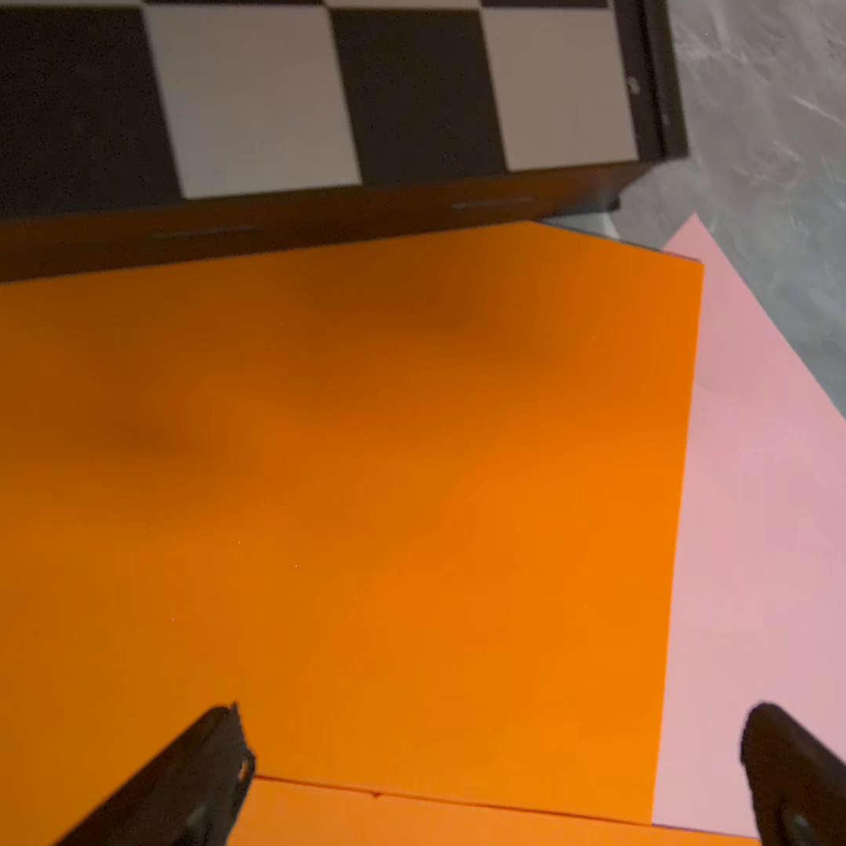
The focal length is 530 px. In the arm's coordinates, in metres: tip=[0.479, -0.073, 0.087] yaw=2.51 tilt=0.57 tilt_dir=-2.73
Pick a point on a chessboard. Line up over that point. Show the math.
Chessboard: pixel (250, 97)
Going straight down, the gripper lands at: (430, 620)
Offset right in the picture ≈ -0.044 m
Offset up in the picture ≈ 0.116 m
Picture right, in the arm's axes = (cos(yaw), sin(yaw)) = (cos(2.51), sin(2.51)) = (-0.807, 0.590)
Picture up, in the arm's axes = (-sin(yaw), cos(yaw)) = (-0.590, -0.807)
Move = offset right · picture right + offset up · picture up = -0.044 · (-0.807, 0.590) + 0.116 · (-0.590, -0.807) = (-0.033, -0.120) m
New position = tip + move = (0.479, -0.073) + (-0.033, -0.120) = (0.446, -0.193) m
Distance to move = √((-0.033)² + (-0.120)²) = 0.124 m
Lined up before the move (within 0.02 m)? 0.124 ≥ 0.02, so no
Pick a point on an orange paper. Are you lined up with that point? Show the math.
Orange paper: pixel (333, 504)
Going straight down, the gripper lands at: (430, 620)
Offset right in the picture ≈ -0.028 m
Offset up in the picture ≈ 0.033 m
Picture right, in the arm's axes = (cos(yaw), sin(yaw)) = (cos(2.51), sin(2.51)) = (-0.807, 0.590)
Picture up, in the arm's axes = (-sin(yaw), cos(yaw)) = (-0.590, -0.807)
Move = offset right · picture right + offset up · picture up = -0.028 · (-0.807, 0.590) + 0.033 · (-0.590, -0.807) = (0.003, -0.043) m
New position = tip + move = (0.479, -0.073) + (0.003, -0.043) = (0.482, -0.116) m
Distance to move = √(0.003² + (-0.043)²) = 0.043 m
Lined up (within 0.02 m)? 0.043 ≥ 0.02, so no
